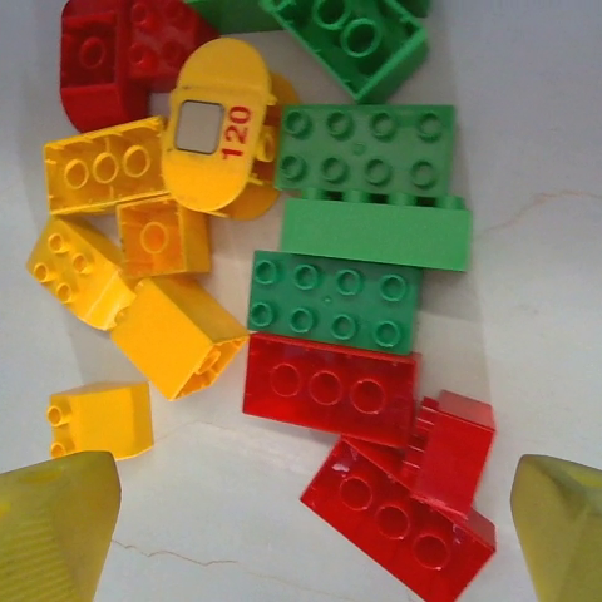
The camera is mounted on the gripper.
If the orange lego at 104,417 were packed so it is in the same image column as the green lego at 355,304, would that mean pushing it right? Answer in JSON.
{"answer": "yes"}
To stack the orange lego at 104,417 on top of the long green brick at 422,237, which way across the picture must the orange lego at 104,417 be moved, right or left? Answer in JSON.
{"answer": "right"}
Which of the orange lego at 104,417 or the green lego at 355,304 would a wiper moving downward from the image's top border reach sooner? Answer in JSON.
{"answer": "the green lego"}
